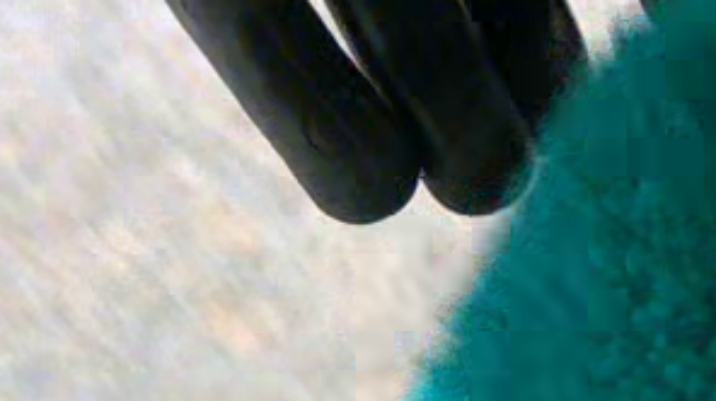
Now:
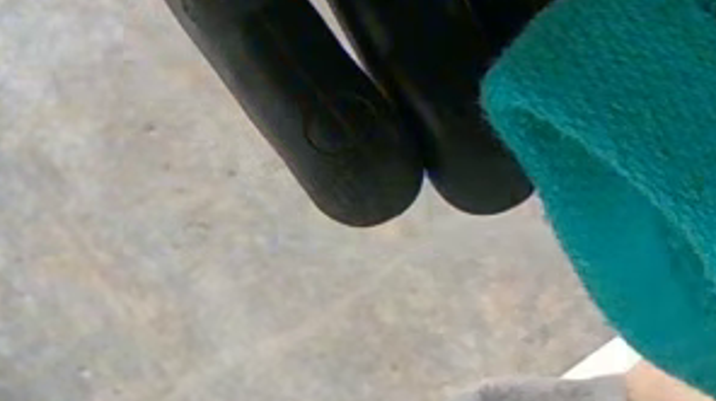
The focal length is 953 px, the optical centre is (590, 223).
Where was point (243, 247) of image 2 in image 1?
[90, 391]
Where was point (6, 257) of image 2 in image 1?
out of view
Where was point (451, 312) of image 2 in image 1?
out of view
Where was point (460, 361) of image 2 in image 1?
out of view
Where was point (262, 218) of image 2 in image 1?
[106, 357]
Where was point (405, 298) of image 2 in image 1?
out of view
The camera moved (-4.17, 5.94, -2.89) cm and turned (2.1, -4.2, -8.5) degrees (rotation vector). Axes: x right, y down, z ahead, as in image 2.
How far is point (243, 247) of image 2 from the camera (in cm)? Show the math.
In image 1: (90, 391)
Lens distortion: small
With the camera's turn undone = (90, 391) rotated by (-2.1, 4.2, 8.5) degrees = (152, 352)
Shift in y = 352 − 247 = 105 px
Pixels from centre = 352 − 223 = 129 px
Depth = (focal length × move down − pixels from centre × move ahead) ÷ shift = (953 × 5.94 − 129 × (-2.89)) ÷ 105 = (5660.82 − (-372.81)) ÷ 105 = 6033.63 ÷ 105 = 57.5 cm
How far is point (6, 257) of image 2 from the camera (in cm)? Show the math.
In image 1: out of view, so can't triangulate
Depth ≈ 54.2 cm
